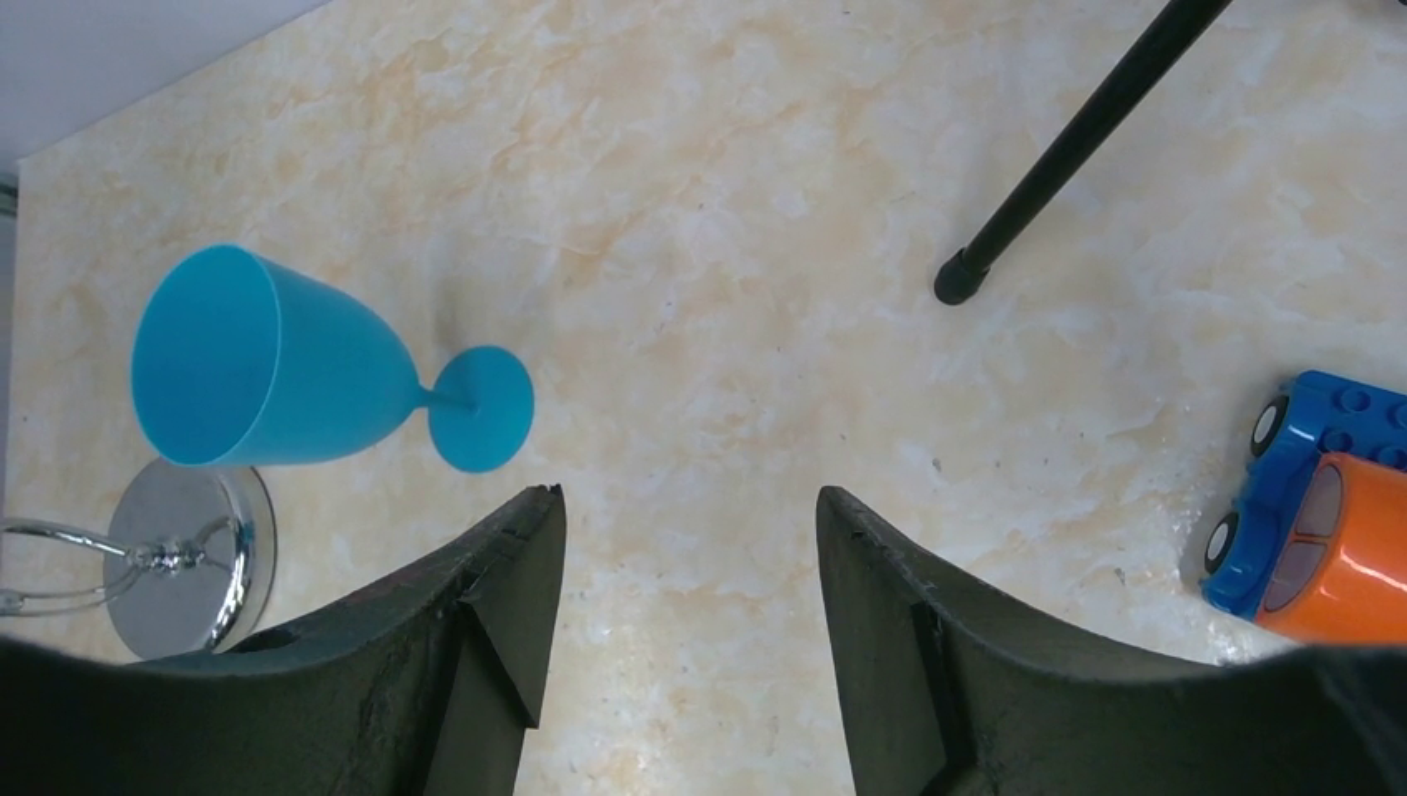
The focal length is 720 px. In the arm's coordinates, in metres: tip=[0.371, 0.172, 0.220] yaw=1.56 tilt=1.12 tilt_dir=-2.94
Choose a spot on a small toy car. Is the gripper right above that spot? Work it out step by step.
Small toy car: pixel (1306, 546)
Going straight down, the gripper lands at: (862, 529)
Error right in the image ≈ 0.150 m
Error up in the image ≈ -0.008 m
Image right, in the arm's axes = (cos(yaw), sin(yaw)) = (cos(1.56), sin(1.56)) = (0.011, 1.000)
Image up, in the arm's axes = (-sin(yaw), cos(yaw)) = (-1.000, 0.011)
Move = error right × image right + error up × image up = 0.150 × (0.011, 1.000) + (-0.008) × (-1.000, 0.011) = (0.010, 0.150) m
New position = tip + move = (0.371, 0.172) + (0.010, 0.150) = (0.381, 0.322) m
Distance to move = √(0.010² + 0.150²) = 0.150 m
Lined up (within 0.02 m)? 0.150 ≥ 0.02, so no
